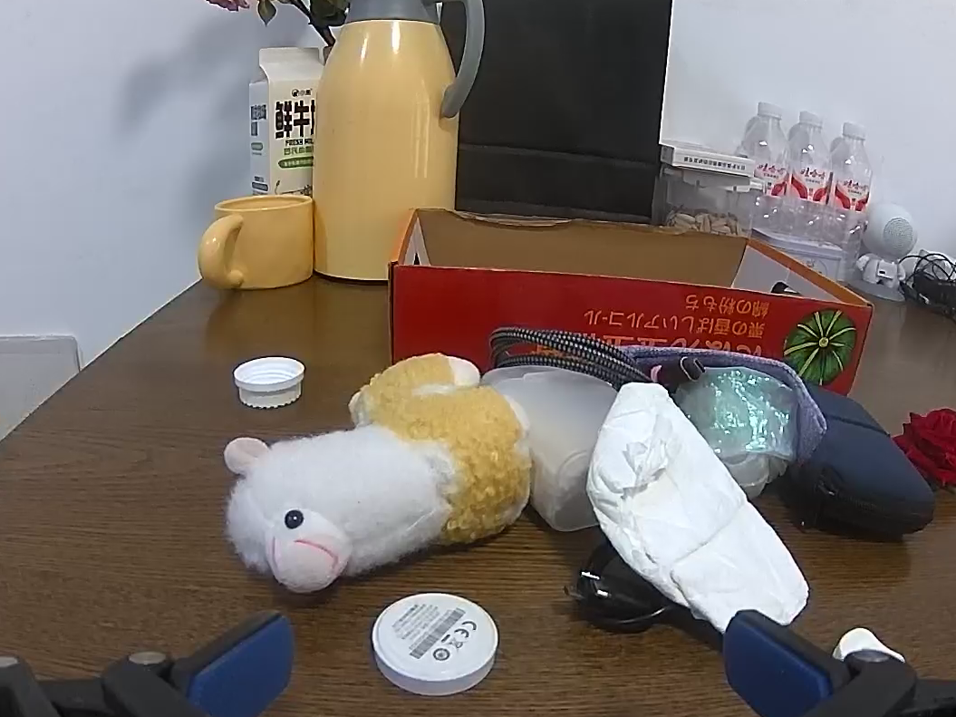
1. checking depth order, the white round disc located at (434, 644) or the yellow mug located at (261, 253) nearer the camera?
Closer: the white round disc
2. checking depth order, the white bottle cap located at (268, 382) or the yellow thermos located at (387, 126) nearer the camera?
Closer: the white bottle cap
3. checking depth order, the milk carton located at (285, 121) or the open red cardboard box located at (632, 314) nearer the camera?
Closer: the open red cardboard box
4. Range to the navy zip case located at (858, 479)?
I'd estimate 27.6 centimeters.
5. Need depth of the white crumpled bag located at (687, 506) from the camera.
It's 24.6 centimeters away.
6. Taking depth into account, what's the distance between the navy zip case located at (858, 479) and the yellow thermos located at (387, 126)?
approx 47.8 centimeters
